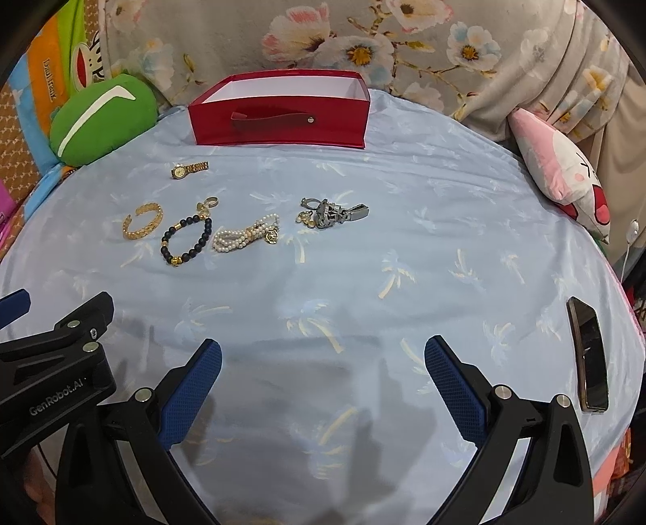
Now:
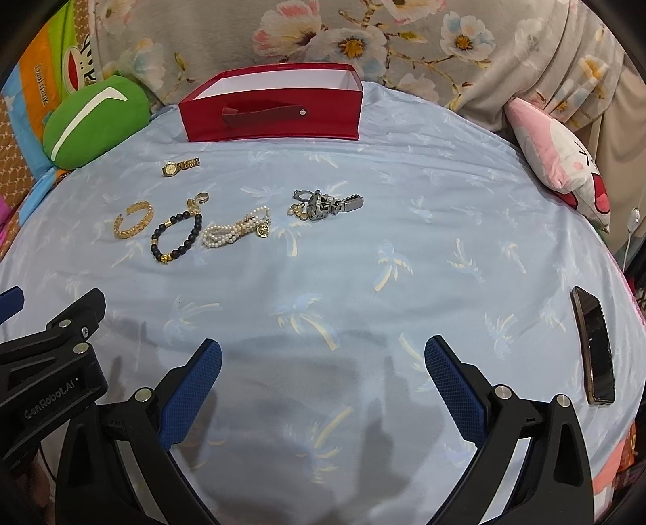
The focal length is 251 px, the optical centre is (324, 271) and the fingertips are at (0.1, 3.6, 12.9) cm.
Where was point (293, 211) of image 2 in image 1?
[301, 219]
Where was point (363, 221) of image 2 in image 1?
[369, 230]
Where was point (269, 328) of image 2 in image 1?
[278, 332]
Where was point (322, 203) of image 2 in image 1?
[329, 212]
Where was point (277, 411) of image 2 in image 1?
[285, 410]
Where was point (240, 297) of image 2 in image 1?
[249, 300]
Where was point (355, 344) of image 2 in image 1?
[360, 348]
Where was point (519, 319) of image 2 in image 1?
[516, 327]
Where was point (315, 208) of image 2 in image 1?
[322, 216]
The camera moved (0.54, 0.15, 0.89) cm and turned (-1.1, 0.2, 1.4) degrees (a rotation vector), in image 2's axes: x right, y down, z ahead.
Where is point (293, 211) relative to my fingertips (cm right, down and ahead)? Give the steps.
In image 1: (301, 219)
Lens distortion: small
Corrected for the turn = (301, 219) rotated by (1.1, -0.2, -1.4) degrees = (299, 215)
Parallax in x = 299 − 293 = 6 px, too small to triangulate
Depth ≈ 25.4 cm
Right of the camera = (x − centre x) × depth / focal length = (293 − 324) × 25.4 / 251 = -3.1 cm
Down from the camera = (y − centre y) × depth / focal length = (211 − 271) × 25.4 / 251 = -6.1 cm
Offset = (right, down, depth) − fingertips = (-3.1, -6.1, 25.4) − (0.1, 3.6, 12.9) = (-3.2, -9.7, 12.5) cm
Between the fingers? no
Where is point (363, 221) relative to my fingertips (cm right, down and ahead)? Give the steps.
In image 1: (369, 230)
Lens distortion: small
Corrected for the turn = (369, 230) rotated by (1.1, -0.2, -1.4) degrees = (367, 224)
Parallax in x = 367 − 363 = 4 px, too small to triangulate
Depth ≈ 25.2 cm
Right of the camera = (x − centre x) × depth / focal length = (363 − 324) × 25.2 / 251 = 3.9 cm
Down from the camera = (y − centre y) × depth / focal length = (221 − 271) × 25.2 / 251 = -5.0 cm
Offset = (right, down, depth) − fingertips = (3.9, -5.0, 25.2) − (0.1, 3.6, 12.9) = (3.8, -8.6, 12.3) cm
Between the fingers? no
